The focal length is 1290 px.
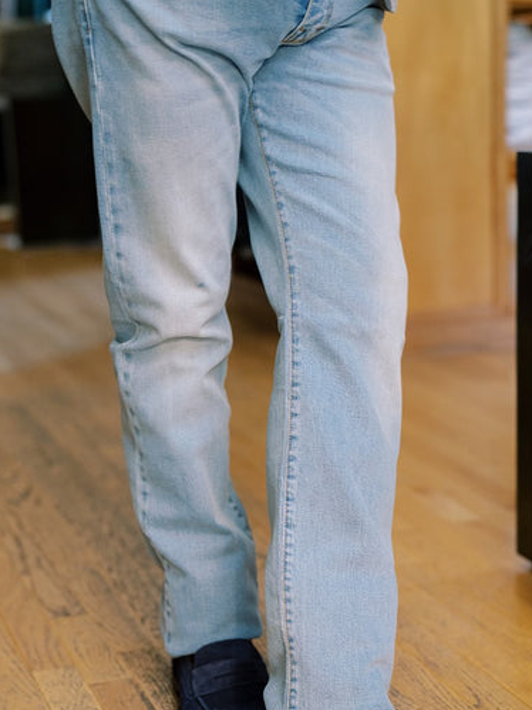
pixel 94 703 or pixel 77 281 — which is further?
pixel 77 281

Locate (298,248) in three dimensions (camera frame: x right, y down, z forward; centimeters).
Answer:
(2, -8, 92)

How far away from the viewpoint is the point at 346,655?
0.93 metres

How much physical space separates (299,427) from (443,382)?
52.3 inches

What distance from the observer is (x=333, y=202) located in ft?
3.01

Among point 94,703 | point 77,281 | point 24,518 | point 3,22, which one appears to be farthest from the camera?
point 3,22

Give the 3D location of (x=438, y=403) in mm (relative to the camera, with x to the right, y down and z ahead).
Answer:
(281, 79, 2086)

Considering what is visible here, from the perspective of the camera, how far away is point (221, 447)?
3.39ft

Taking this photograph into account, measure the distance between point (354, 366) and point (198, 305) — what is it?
13 centimetres

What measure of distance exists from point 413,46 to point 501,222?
1.25 feet

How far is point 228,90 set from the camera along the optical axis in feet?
3.02

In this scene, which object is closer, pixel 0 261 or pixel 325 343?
pixel 325 343

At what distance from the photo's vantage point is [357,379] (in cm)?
92

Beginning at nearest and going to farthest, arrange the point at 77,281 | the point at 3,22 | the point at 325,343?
the point at 325,343, the point at 77,281, the point at 3,22

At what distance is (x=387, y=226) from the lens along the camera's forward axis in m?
0.94

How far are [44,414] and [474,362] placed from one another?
2.57ft

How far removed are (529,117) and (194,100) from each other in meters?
1.76

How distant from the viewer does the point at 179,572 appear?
105 cm

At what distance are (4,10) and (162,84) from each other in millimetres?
4473

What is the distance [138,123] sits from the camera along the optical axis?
3.03 feet

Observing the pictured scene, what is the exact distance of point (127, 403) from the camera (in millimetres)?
1016

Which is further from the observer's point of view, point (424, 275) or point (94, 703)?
point (424, 275)

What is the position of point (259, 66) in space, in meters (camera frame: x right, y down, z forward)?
(0.00, -0.20, 0.93)
